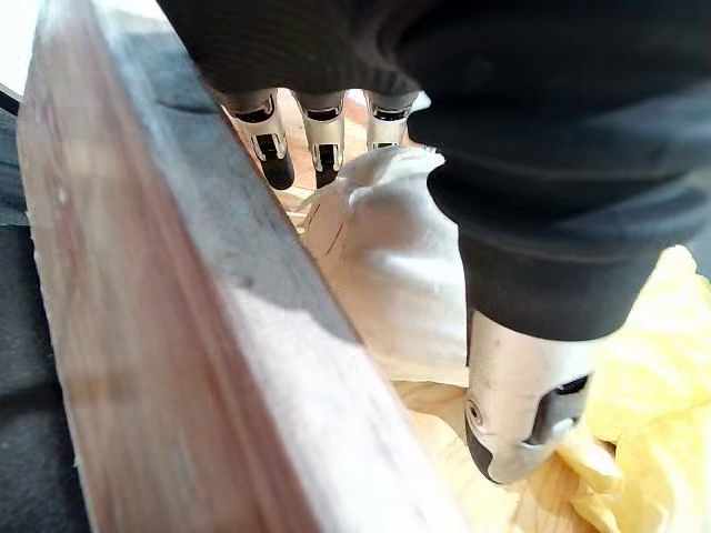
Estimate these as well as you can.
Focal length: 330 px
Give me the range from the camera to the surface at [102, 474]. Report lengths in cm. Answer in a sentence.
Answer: The surface at [102, 474] has a depth from the camera of 7.3 cm.
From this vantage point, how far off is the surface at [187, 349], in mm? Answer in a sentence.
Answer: The range from the camera to the surface at [187, 349] is 50 mm.
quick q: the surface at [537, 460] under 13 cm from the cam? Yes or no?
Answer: yes
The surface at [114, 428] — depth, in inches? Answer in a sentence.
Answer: Along the camera's viewing axis, the surface at [114, 428] is 2.7 in out.
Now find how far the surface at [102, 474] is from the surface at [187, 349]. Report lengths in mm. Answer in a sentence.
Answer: The straight-line distance between the surface at [187, 349] and the surface at [102, 474] is 51 mm.
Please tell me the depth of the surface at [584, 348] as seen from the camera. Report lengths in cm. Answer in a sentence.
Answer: The depth of the surface at [584, 348] is 6.8 cm.
